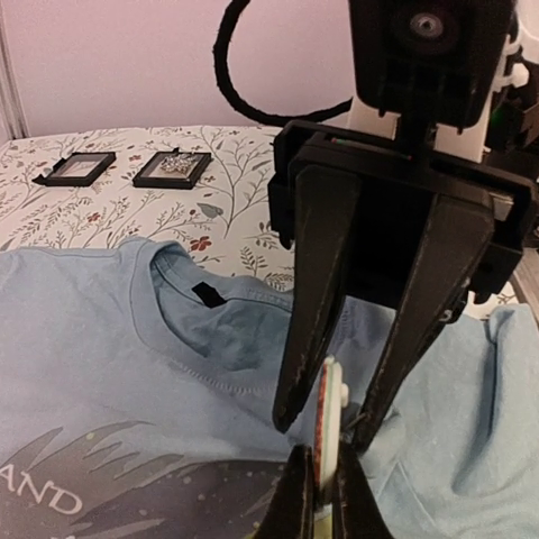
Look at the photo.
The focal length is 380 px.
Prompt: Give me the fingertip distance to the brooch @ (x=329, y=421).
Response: I estimate 1.6 cm.

